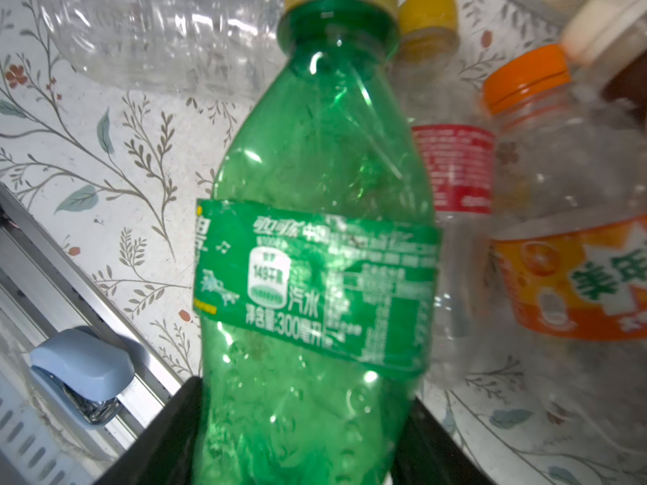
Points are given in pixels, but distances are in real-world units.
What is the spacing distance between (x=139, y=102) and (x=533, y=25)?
0.243 m

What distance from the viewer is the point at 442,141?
0.111 metres

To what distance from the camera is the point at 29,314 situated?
0.173 metres

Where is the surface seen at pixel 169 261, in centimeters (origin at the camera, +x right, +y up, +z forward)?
(-10.2, -1.2, 17.0)

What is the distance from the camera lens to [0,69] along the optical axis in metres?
0.164

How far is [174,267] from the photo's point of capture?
17.0 centimetres

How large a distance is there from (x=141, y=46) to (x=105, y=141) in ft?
0.207

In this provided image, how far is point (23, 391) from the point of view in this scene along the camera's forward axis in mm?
170

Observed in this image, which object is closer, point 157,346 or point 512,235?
point 512,235

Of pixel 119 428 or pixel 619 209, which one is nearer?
pixel 619 209

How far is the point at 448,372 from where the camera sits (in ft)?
0.567

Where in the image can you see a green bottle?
[316, 260]

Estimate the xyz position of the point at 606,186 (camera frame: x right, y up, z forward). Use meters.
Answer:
(0.109, 0.021, 0.117)

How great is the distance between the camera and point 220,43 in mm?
165

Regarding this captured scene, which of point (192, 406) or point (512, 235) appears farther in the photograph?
point (512, 235)

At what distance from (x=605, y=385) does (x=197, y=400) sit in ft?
0.701

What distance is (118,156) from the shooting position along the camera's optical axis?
0.167 metres

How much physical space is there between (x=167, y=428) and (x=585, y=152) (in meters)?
0.177
